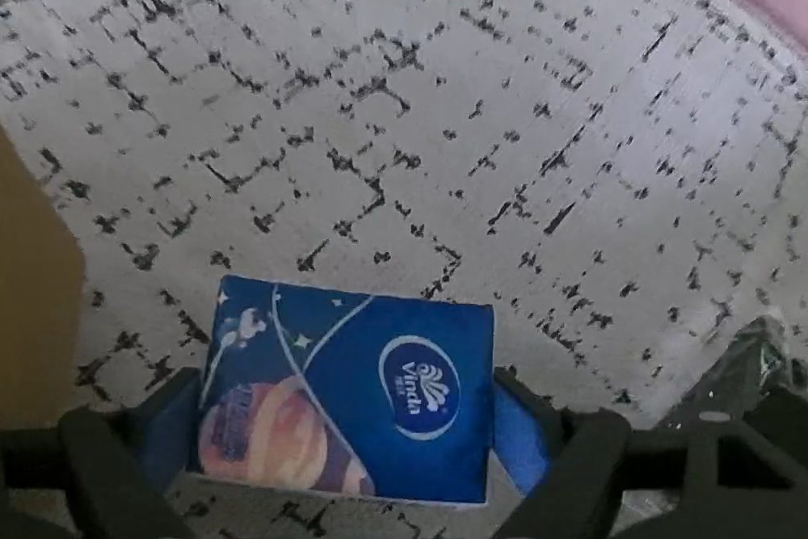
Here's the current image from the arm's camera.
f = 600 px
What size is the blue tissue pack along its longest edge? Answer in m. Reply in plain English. That's around 0.065 m.
